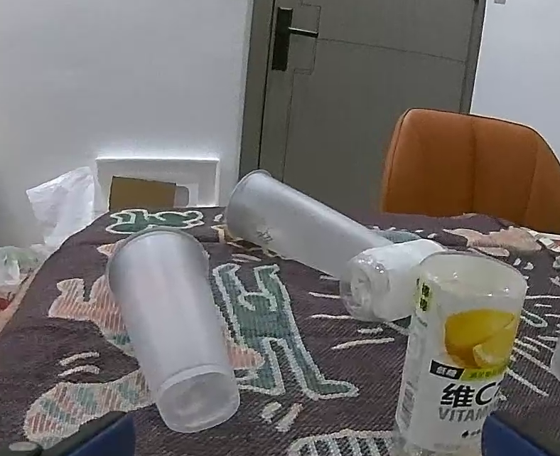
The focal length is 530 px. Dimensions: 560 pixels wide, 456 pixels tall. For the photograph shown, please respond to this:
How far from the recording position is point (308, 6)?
1.806m

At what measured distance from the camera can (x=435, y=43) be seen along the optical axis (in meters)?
1.917

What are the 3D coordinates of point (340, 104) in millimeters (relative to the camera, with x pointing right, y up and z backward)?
(223, 464, -1947)

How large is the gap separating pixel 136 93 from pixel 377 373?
1.650 m

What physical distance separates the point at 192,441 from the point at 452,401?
162mm

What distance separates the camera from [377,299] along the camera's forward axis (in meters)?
0.455

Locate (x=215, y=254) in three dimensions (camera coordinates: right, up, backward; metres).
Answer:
(-0.073, -0.029, -0.599)

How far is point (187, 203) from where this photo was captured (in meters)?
1.940

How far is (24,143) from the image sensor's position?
70.93 inches

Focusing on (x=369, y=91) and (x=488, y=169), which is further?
(x=369, y=91)

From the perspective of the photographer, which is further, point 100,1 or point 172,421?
point 100,1

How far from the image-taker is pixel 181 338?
12.84 inches

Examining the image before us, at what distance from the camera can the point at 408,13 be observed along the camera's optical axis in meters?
1.866

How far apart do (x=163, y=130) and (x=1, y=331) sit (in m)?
1.537

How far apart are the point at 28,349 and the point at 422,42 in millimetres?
1882

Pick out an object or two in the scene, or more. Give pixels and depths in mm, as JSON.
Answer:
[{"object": "grey door", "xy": [373, 6], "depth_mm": 1840}]

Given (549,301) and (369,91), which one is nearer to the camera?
(549,301)

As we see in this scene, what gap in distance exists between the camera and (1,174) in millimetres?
1817
